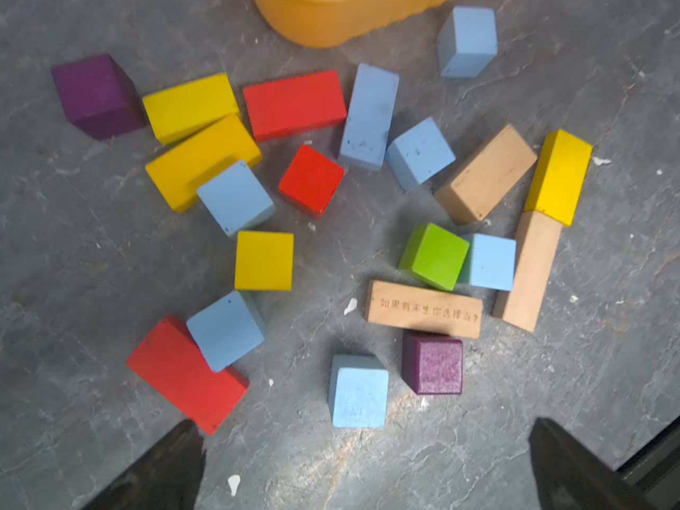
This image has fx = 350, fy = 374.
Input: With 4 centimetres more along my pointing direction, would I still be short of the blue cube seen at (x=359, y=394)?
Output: Yes
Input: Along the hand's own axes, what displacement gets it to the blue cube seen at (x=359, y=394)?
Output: Left 0.3 centimetres / down 7.9 centimetres / forward 7.3 centimetres
